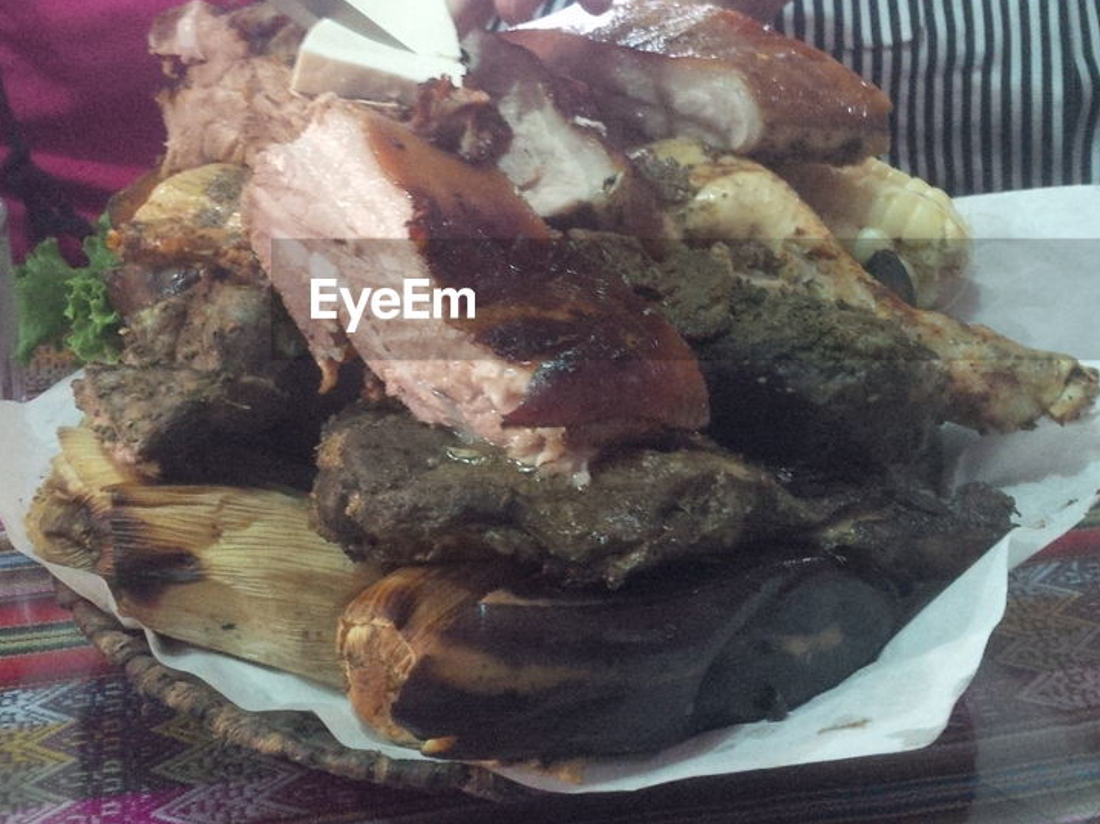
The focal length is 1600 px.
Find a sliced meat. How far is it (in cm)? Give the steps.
Position in the image: (630, 506)
Edge pixels: (313, 493), (1007, 523)
Size in the image = √((1007 - 313)² + (523 - 493)²) = 695 px
True size ≈ 19.6 cm
Depth = focal length · true size / size in the image = 1600 · 19.6 / 695 = 45.1 cm
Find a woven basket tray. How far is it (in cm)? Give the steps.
Position in the image: (271, 726)
Edge pixels: (55, 598), (530, 794)
Size in the image = √((530 - 55)² + (794 - 598)²) = 514 px
True size ≈ 14.1 cm
Depth = focal length · true size / size in the image = 1600 · 14.1 / 514 = 43.9 cm
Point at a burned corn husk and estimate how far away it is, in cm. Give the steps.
Position in the image: (605, 654)
Edge pixels: (353, 677), (910, 613)
Size in the image = √((910 - 353)² + (677 - 613)²) = 561 px
True size ≈ 15.3 cm
Depth = focal length · true size / size in the image = 1600 · 15.3 / 561 = 43.6 cm
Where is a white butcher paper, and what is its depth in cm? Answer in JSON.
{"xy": [1048, 472], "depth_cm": 57.5}
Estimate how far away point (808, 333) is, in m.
0.515
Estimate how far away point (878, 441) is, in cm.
51.6
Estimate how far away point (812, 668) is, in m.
0.472
